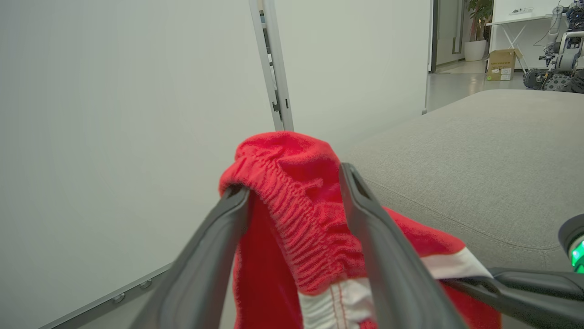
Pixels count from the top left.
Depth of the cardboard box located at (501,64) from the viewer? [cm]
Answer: 251.7 cm
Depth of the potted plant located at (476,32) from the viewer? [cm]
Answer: 343.4 cm
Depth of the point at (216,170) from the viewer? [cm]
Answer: 77.5 cm
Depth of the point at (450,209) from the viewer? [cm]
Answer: 41.7 cm
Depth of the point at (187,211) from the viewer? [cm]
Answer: 76.7 cm
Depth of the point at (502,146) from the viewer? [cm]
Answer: 52.5 cm
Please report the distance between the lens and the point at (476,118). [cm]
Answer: 70.7 cm
